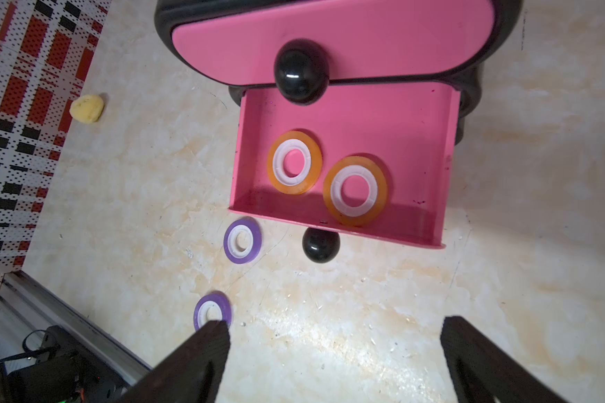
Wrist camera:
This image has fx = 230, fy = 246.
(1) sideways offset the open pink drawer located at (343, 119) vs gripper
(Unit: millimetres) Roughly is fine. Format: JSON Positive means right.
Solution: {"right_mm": 9}
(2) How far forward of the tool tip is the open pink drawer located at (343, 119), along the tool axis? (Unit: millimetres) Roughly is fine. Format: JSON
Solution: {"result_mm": 153}
